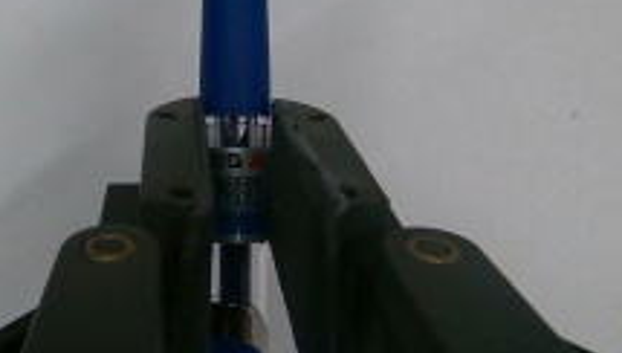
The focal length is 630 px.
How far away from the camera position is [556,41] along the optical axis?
0.18 metres

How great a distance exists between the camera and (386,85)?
0.538 feet

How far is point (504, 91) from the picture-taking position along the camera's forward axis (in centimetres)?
17.0

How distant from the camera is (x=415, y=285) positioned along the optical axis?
0.235 feet

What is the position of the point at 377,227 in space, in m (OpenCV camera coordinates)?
(0.008, 0.006, 0.082)

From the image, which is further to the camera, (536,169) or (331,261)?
(536,169)

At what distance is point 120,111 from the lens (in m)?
0.15

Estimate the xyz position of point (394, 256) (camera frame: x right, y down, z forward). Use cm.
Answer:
(0.9, 0.9, 7.6)

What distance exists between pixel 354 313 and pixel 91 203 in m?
0.08

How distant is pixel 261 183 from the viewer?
100 millimetres

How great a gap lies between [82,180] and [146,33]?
41 mm

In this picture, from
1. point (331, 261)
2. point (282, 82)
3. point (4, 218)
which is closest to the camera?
point (331, 261)

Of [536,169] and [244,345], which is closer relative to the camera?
[244,345]

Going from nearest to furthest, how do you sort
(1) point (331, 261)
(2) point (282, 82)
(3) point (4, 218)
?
(1) point (331, 261) < (3) point (4, 218) < (2) point (282, 82)

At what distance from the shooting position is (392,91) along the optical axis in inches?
6.45

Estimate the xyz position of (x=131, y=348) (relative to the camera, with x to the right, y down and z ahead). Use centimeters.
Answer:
(-1.7, 1.6, 5.8)

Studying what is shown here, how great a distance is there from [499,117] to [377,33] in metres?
0.04

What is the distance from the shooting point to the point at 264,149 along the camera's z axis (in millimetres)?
100

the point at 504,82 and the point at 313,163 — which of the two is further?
the point at 504,82

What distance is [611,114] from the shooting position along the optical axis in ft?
0.57

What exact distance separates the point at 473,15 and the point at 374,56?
29 mm

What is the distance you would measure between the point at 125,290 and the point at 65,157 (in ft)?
0.29
